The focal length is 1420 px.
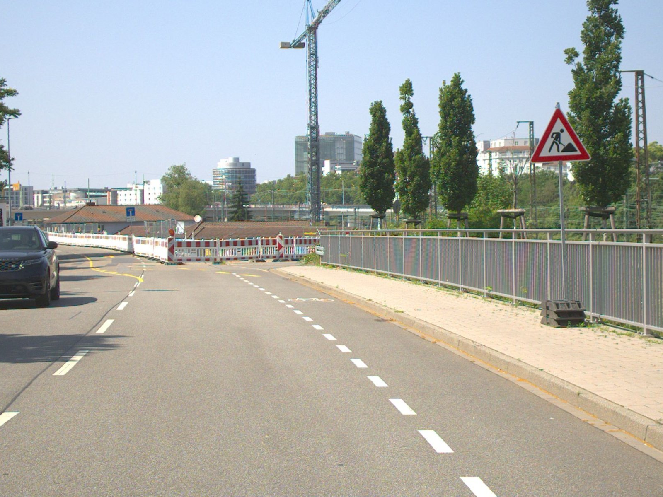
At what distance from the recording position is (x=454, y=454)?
31.6ft

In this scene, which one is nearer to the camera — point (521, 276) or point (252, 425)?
point (252, 425)

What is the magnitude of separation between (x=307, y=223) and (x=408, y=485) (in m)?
56.6

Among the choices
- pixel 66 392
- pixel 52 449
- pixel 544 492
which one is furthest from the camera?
pixel 66 392

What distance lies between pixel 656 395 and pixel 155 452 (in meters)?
4.46

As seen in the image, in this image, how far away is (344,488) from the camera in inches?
328

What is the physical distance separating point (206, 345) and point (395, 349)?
245 centimetres

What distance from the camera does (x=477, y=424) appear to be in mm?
11056

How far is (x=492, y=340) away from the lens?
58.7 ft

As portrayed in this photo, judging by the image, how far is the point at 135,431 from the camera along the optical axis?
10.6 metres

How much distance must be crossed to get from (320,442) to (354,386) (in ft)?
11.9

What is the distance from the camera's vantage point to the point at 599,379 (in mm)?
13219

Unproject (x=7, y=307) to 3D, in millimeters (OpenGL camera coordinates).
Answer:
(-6406, -1163, -28087)

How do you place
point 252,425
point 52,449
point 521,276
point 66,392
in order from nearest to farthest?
1. point 52,449
2. point 252,425
3. point 66,392
4. point 521,276

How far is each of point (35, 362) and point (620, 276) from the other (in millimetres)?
7785

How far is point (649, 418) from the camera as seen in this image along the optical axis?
35.0ft

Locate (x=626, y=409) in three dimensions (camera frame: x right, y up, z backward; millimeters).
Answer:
(2320, -1258, -11156)

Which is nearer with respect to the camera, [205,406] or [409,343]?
[205,406]

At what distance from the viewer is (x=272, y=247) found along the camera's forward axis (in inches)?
2496

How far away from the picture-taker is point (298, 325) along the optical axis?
71.7 feet

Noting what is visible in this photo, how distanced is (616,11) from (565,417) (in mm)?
15540

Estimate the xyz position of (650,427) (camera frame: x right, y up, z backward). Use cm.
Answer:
(232, -129, -1033)
